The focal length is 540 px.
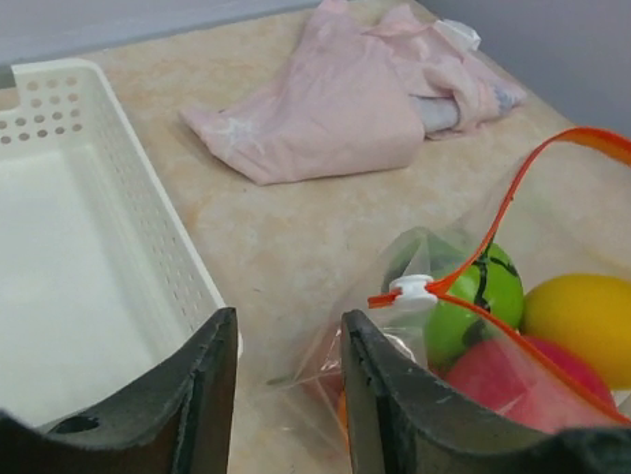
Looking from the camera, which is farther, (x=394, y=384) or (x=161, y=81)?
(x=161, y=81)

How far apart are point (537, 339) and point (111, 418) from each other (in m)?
0.28

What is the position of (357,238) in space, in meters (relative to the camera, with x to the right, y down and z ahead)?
(0.038, 0.002, 0.499)

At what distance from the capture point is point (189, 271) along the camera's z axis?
34.5 centimetres

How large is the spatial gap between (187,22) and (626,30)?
0.55 metres

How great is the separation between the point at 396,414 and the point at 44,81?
1.428 feet

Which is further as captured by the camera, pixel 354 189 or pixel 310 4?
pixel 310 4

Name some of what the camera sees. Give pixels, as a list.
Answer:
- small white slider (413, 290)

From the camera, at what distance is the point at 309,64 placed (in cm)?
56.4

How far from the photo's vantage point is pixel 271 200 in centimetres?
50.2

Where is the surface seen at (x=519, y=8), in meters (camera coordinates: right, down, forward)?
(0.289, -0.323, 0.779)

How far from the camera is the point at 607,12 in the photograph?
69.8cm

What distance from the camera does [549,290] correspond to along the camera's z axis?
32.2 cm

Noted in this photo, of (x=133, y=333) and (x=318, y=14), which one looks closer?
(x=133, y=333)

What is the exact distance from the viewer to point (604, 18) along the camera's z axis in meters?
0.70

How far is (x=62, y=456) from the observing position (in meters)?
0.04

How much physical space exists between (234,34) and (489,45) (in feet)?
1.33

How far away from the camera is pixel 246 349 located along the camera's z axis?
15.74 inches
